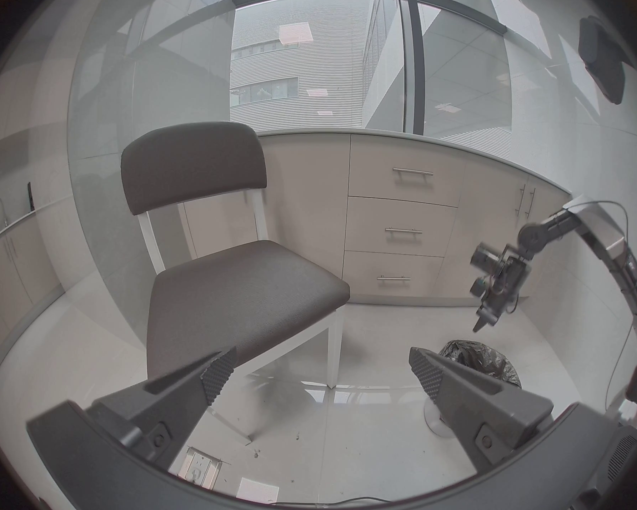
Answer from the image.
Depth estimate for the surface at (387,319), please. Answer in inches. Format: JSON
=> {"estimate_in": 33.4}
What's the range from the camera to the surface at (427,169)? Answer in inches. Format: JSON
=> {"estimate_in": 22.8}
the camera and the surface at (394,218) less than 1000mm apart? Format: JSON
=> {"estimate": true}
